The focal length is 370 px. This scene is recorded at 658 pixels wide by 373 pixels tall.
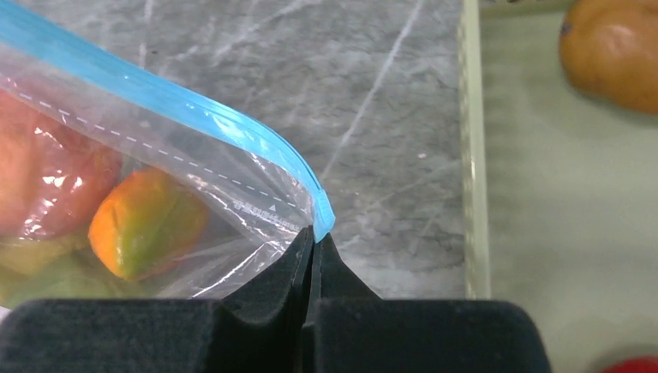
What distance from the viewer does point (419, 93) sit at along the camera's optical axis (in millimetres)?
240

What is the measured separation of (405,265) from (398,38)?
14.8 centimetres

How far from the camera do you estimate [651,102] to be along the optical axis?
0.182m

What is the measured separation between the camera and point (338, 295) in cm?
8.1

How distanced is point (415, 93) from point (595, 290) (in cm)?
16.0

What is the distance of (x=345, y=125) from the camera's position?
0.814 ft

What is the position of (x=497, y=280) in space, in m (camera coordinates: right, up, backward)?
(0.102, -0.057, -0.225)

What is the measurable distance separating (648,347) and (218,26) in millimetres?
339

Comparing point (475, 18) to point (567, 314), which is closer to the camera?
point (475, 18)

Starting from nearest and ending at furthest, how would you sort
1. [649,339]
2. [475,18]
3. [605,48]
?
[475,18] → [605,48] → [649,339]

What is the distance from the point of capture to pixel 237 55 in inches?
10.37

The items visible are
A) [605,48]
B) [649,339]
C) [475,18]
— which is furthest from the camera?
[649,339]

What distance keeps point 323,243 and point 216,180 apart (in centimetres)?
7.2

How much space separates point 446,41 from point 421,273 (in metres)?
0.149

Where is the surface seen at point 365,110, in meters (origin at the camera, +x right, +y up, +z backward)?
(0.024, 0.050, -0.246)

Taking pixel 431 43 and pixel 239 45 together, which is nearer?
pixel 431 43

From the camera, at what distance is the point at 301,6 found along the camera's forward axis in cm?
25.6

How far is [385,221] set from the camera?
0.242 metres

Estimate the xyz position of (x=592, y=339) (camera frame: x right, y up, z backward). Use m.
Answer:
(0.154, -0.089, -0.214)

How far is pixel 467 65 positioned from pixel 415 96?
0.084 meters

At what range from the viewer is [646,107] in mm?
185

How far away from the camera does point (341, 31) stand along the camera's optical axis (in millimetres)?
250
